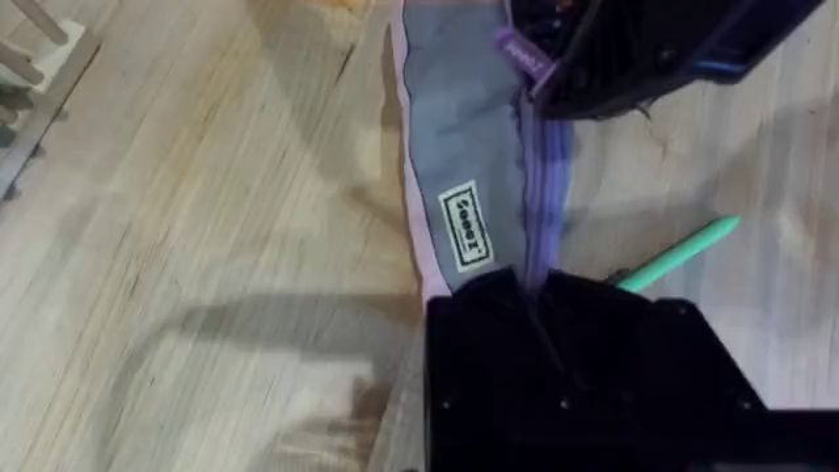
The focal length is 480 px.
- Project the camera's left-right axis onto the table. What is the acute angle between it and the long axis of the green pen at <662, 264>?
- Roughly 30 deg.
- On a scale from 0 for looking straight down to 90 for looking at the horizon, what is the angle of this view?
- Roughly 16 deg.
